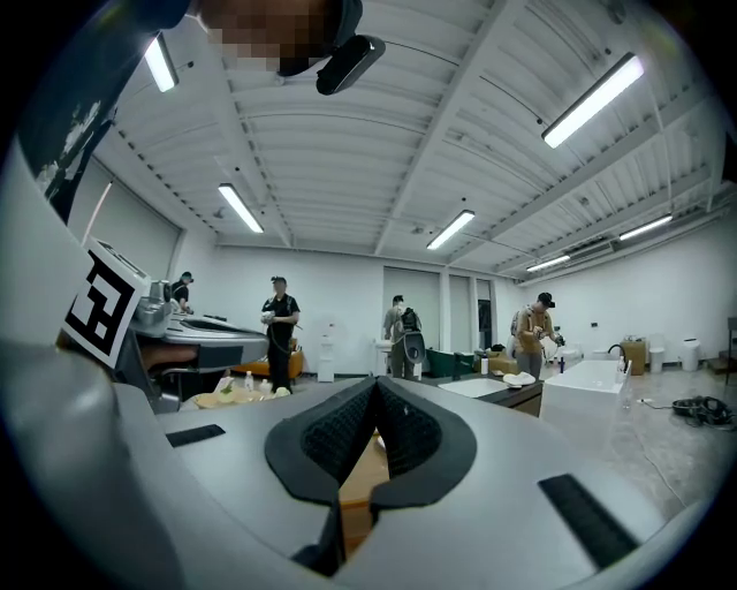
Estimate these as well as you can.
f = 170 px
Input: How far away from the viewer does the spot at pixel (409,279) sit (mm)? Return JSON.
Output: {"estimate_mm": 4084}
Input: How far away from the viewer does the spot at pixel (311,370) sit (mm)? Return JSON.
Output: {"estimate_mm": 3158}
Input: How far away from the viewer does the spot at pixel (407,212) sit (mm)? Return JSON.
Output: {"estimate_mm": 2541}
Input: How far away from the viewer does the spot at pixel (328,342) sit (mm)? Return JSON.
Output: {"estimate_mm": 3069}
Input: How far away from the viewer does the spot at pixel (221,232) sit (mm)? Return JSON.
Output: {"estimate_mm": 2970}
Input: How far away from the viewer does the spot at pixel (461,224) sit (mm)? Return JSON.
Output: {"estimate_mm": 2150}
